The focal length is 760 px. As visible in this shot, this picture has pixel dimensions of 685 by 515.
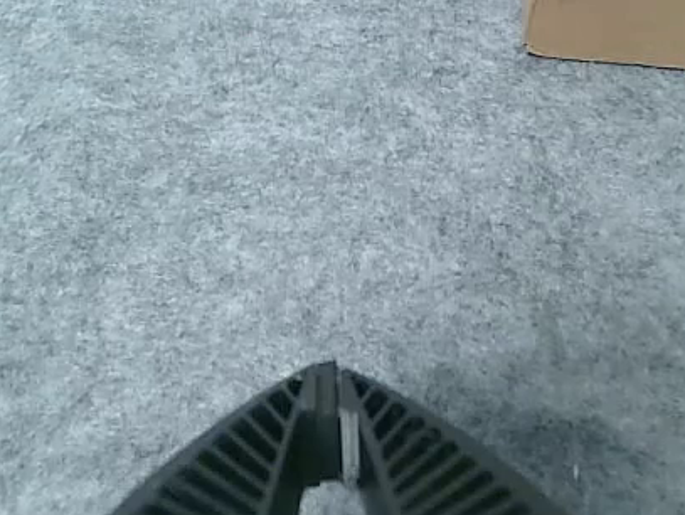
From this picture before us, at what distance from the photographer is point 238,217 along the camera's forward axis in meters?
0.222

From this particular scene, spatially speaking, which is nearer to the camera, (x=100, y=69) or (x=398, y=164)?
(x=398, y=164)

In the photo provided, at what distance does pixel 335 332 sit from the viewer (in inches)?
7.96

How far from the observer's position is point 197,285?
0.210 meters

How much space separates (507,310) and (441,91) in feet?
0.267

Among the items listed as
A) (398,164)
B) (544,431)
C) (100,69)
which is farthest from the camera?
(100,69)

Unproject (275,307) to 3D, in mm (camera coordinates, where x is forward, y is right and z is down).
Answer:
(206, -18, 13)

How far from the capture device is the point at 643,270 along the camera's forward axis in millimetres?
210

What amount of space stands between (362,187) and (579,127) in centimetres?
7.3

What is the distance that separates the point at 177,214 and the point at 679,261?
0.144m

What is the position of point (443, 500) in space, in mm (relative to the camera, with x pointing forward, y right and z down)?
(95, 13, 31)

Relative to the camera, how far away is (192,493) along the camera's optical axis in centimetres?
9.8

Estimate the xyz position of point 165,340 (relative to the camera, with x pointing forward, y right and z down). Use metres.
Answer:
(0.201, -0.046, 0.022)

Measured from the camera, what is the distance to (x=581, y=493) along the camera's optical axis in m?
0.179

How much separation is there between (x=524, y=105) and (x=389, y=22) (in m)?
0.057

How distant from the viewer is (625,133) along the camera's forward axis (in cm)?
23.6

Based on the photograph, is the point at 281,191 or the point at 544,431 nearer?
the point at 544,431

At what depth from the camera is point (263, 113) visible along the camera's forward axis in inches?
9.56

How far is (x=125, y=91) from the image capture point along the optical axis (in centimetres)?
24.7

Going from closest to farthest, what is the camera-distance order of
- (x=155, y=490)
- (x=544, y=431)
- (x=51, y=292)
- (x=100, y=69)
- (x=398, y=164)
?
(x=155, y=490) → (x=544, y=431) → (x=51, y=292) → (x=398, y=164) → (x=100, y=69)

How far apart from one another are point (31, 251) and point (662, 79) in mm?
203

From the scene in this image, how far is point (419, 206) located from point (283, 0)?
9.9cm

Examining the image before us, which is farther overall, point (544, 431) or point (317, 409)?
point (544, 431)
